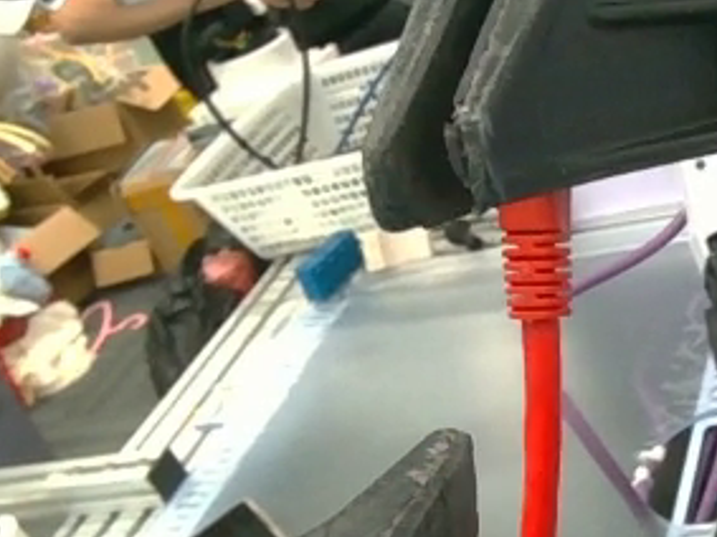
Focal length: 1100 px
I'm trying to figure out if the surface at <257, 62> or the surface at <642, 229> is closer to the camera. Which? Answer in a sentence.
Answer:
Of the surface at <257, 62> and the surface at <642, 229>, the shallower in depth is the surface at <642, 229>.
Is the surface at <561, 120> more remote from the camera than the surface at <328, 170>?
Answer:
No
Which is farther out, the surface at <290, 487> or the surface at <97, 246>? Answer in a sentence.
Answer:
Of the surface at <290, 487> and the surface at <97, 246>, the one with the larger depth is the surface at <97, 246>.
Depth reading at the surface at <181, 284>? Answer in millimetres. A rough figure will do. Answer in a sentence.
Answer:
The camera is separated from the surface at <181, 284> by 2406 millimeters.
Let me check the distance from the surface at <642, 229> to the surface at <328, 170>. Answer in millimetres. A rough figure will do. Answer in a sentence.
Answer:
From the surface at <642, 229> to the surface at <328, 170> it is 294 millimeters.
